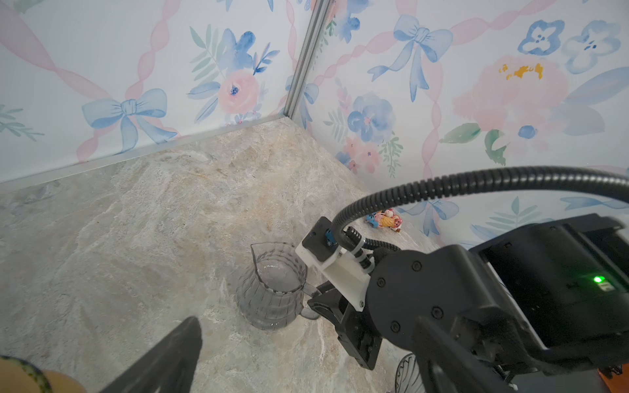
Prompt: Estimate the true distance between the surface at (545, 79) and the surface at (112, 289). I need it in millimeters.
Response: Roughly 860 millimeters

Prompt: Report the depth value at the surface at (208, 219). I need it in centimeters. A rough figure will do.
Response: Roughly 43 centimeters

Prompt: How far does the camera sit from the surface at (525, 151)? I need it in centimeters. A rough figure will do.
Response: Roughly 52 centimeters

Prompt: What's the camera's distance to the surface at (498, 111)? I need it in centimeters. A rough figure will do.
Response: Roughly 52 centimeters

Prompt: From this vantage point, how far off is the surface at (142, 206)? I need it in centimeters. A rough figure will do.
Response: Roughly 40 centimeters

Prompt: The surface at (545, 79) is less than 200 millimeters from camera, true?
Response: No

